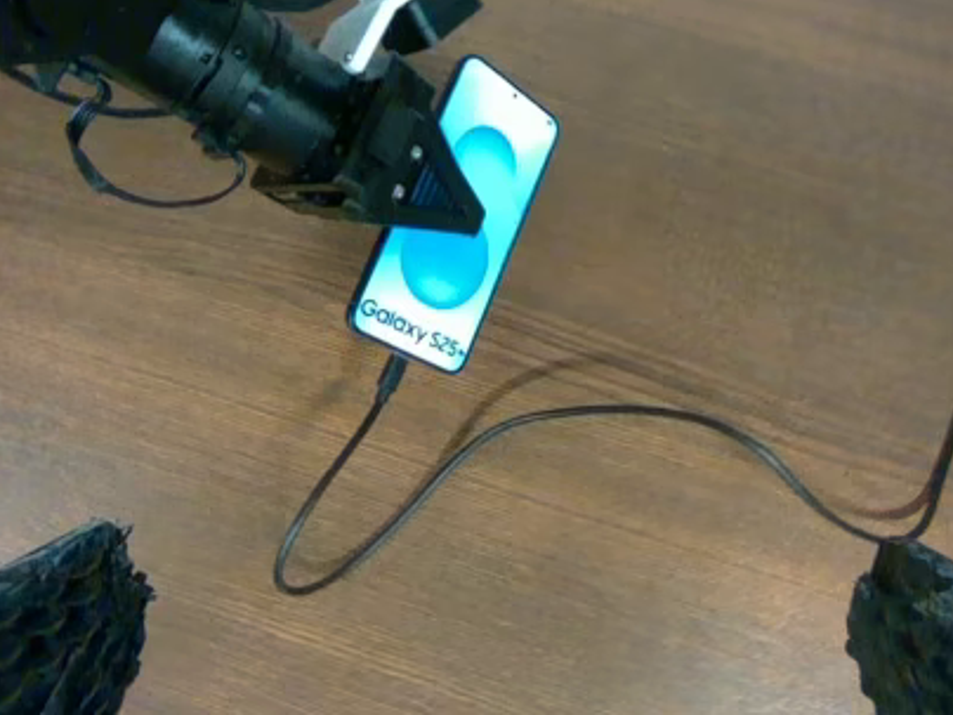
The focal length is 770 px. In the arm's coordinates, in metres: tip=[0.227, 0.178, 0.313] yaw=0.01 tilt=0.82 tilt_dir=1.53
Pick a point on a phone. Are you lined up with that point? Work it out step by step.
Phone: pixel (430, 279)
Spot straight below the gripper: (475, 597)
Offset right in the image ≈ -0.027 m
Offset up in the image ≈ 0.156 m
Image right, in the arm's axes = (cos(yaw), sin(yaw)) = (cos(0.01), sin(0.01)) = (1.000, 0.010)
Image up, in the arm's axes = (-sin(yaw), cos(yaw)) = (-0.010, 1.000)
Move = offset right × image right + offset up × image up = -0.027 × (1.000, 0.010) + 0.156 × (-0.010, 1.000) = (-0.029, 0.156) m
New position = tip + move = (0.227, 0.178) + (-0.029, 0.156) = (0.198, 0.334) m
Distance to move = √((-0.029)² + 0.156²) = 0.159 m
Lined up (within 0.02 m)? 0.159 ≥ 0.02, so no
